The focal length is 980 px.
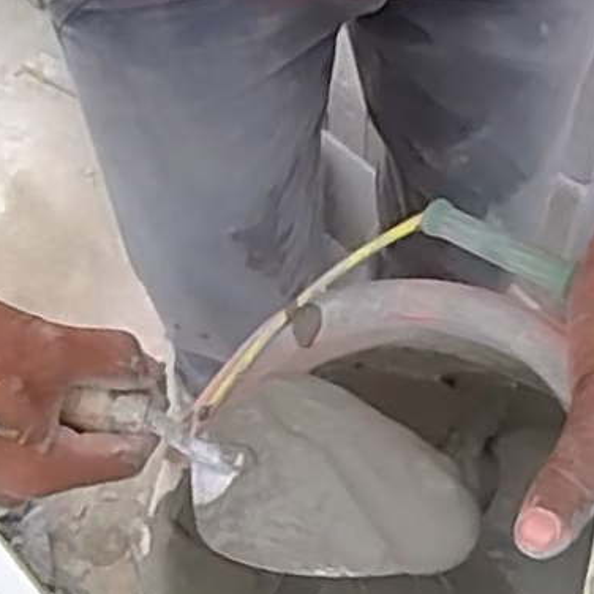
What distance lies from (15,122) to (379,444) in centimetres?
131.8

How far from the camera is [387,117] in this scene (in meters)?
0.772

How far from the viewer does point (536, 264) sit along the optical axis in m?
0.415

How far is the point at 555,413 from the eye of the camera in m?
0.601

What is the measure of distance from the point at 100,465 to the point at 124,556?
0.801 m

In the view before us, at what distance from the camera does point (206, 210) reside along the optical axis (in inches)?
24.98

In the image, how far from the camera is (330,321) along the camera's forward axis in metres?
0.490

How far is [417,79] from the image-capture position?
27.66 inches

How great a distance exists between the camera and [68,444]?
0.409 meters

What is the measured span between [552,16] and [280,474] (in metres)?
0.369

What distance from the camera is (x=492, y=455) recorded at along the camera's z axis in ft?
2.017

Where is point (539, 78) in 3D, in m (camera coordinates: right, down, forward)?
(0.161, -0.143, 0.693)

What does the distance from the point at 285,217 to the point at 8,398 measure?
31.9 centimetres

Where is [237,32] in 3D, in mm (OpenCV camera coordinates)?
(-34, -146, 577)

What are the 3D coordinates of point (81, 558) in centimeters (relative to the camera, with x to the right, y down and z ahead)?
(-26.4, 31.9, 116.6)

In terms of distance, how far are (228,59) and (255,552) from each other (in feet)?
0.960

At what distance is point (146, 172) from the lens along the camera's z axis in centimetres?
63.2
